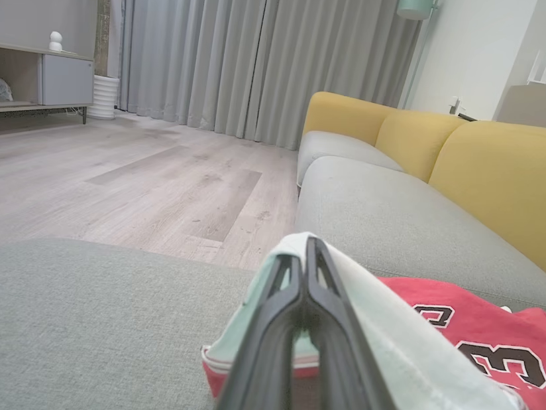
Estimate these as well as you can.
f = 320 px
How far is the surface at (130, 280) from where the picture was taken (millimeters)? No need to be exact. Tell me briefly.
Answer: It's about 337 millimeters away.
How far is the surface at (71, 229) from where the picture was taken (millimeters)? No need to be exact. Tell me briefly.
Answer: It's about 1136 millimeters away.
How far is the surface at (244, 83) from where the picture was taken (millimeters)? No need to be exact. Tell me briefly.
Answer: It's about 3511 millimeters away.
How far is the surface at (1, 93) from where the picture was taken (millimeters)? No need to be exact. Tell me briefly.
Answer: It's about 2070 millimeters away.
